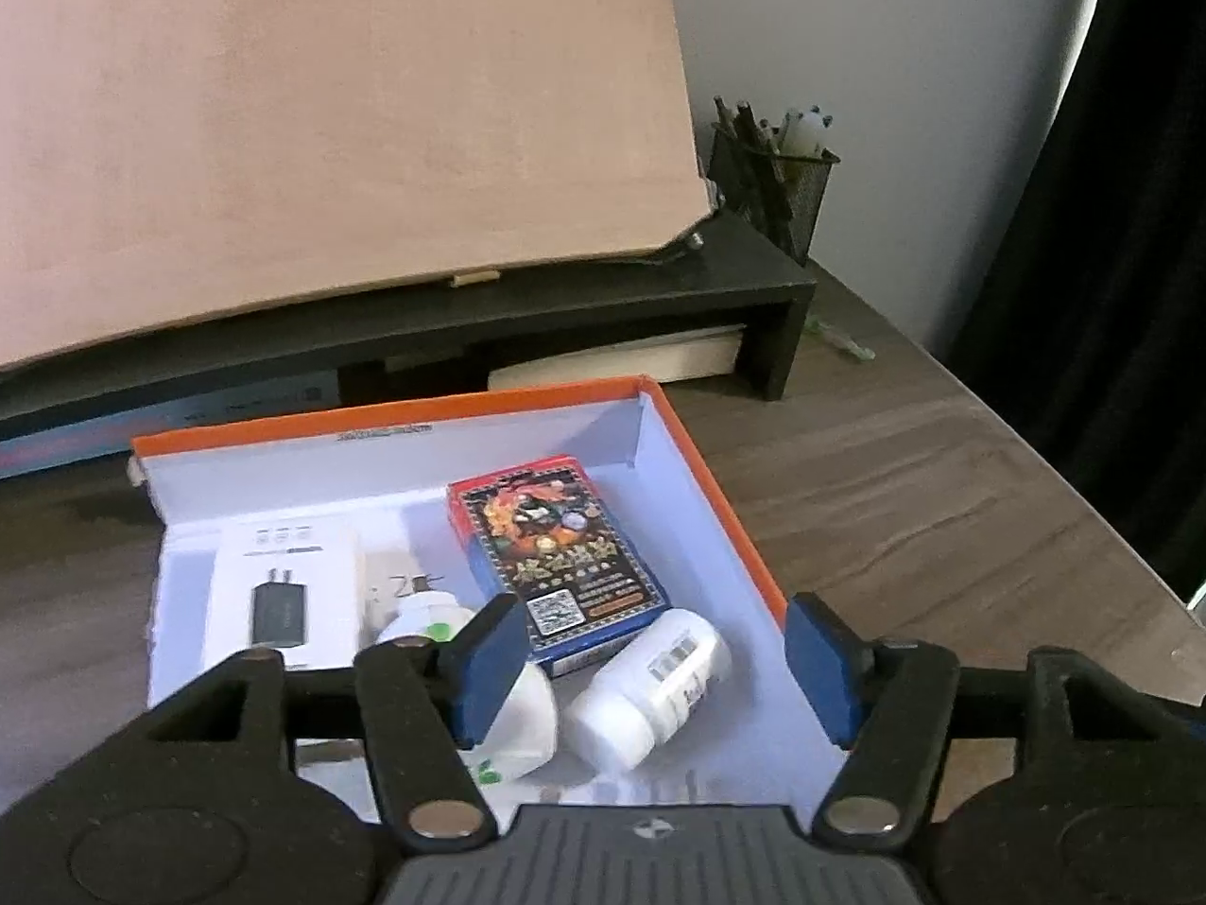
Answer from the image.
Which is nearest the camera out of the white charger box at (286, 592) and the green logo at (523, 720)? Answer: the green logo
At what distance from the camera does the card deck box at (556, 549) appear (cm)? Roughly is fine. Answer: 26 cm
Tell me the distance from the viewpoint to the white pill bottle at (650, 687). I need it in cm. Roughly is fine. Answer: 21 cm
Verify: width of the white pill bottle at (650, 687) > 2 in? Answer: no
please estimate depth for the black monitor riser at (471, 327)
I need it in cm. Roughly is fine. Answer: 27 cm
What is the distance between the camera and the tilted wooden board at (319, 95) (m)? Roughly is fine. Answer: 0.26 m
